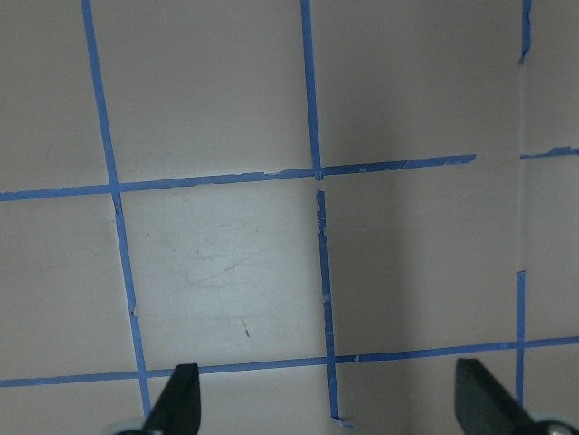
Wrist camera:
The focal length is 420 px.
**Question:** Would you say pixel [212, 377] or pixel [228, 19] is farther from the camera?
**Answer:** Pixel [212, 377]

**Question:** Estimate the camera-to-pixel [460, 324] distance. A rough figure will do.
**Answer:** 53cm

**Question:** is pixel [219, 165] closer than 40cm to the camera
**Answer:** No

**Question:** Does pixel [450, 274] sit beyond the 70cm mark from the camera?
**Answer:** No

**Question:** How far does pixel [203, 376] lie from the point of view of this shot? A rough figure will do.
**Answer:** 54cm

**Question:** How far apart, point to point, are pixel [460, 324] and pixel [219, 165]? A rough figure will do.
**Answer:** 36cm

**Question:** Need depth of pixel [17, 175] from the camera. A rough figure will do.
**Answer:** 49cm

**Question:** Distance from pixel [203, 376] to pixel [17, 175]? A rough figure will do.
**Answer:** 33cm

